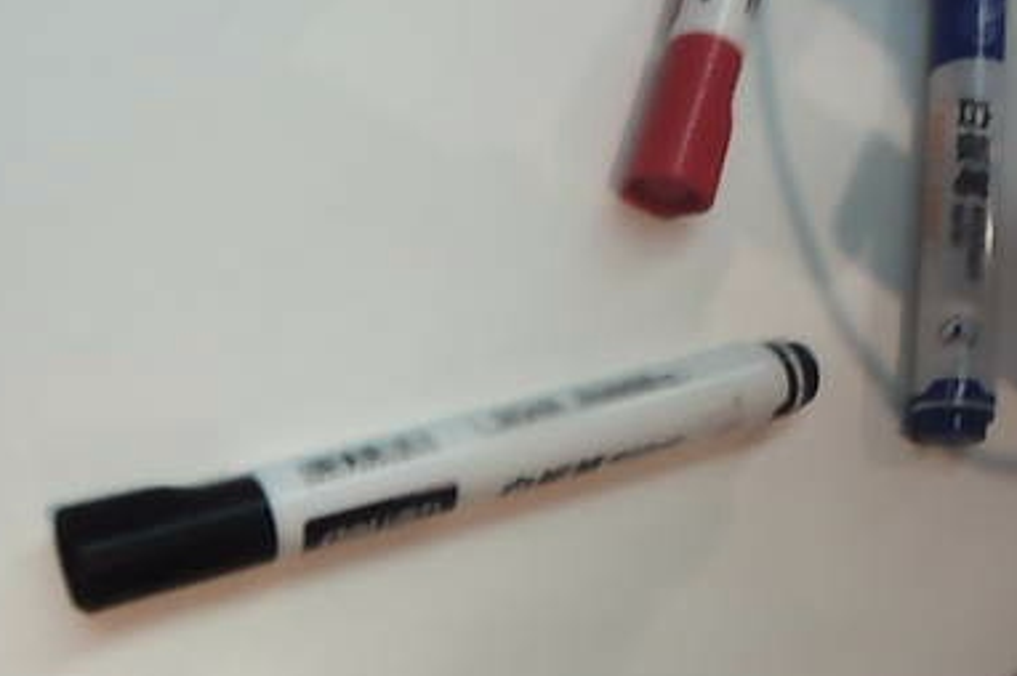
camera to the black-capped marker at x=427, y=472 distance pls Roughly 19.5 centimetres.
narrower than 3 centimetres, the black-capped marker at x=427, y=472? Yes
